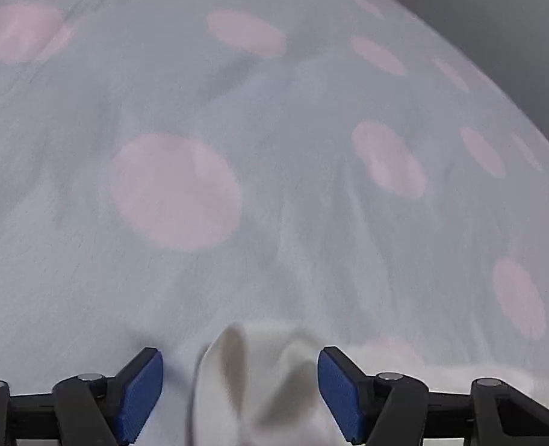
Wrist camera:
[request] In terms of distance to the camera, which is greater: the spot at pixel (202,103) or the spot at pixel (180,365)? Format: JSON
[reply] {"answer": "spot at pixel (202,103)"}
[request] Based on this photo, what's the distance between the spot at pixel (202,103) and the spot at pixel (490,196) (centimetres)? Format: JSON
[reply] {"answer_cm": 26.9}
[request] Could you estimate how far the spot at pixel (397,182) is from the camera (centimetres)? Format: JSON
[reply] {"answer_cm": 29.5}
